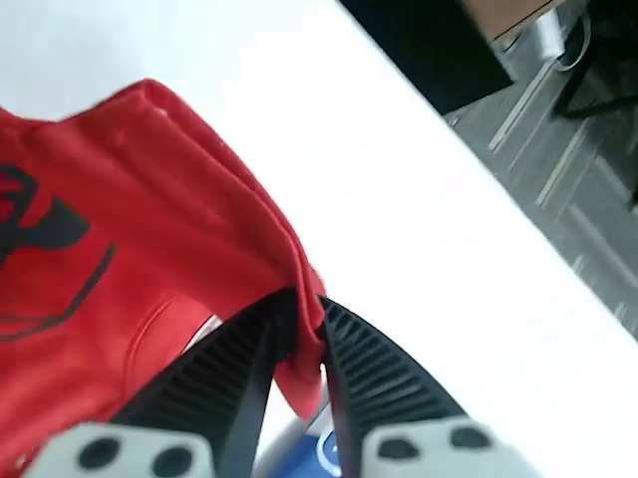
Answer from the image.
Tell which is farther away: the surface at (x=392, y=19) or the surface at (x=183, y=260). surface at (x=392, y=19)
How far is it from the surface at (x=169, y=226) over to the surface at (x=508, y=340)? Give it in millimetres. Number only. 275
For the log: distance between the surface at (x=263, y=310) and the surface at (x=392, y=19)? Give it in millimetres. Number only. 887
